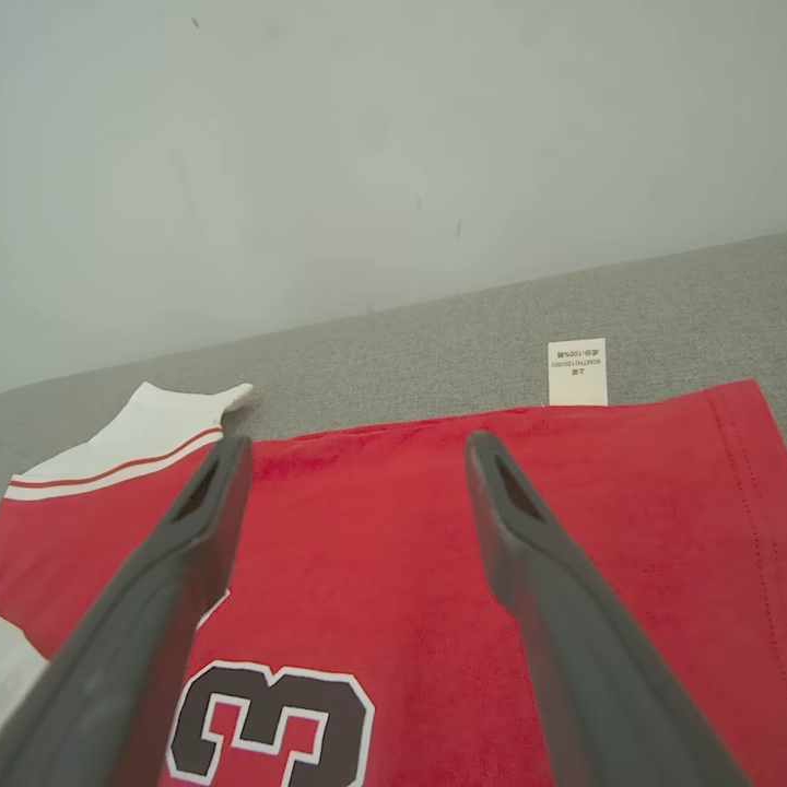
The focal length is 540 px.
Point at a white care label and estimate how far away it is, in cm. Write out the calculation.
Location: (576, 356)
Edge pixels: (575, 340), (578, 404)
Apparent size = sqrt((578 - 575)^2 + (404 - 340)^2) = 64 px
Physical size: about 3.0 cm
Distance from the camera = focal length * physical size / apparent size = 540 * 3.0 / 64 = 25.3 cm
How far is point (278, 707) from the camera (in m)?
0.187
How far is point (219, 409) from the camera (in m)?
0.328
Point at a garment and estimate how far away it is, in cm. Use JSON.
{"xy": [357, 681], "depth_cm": 18.5}
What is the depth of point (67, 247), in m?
0.629
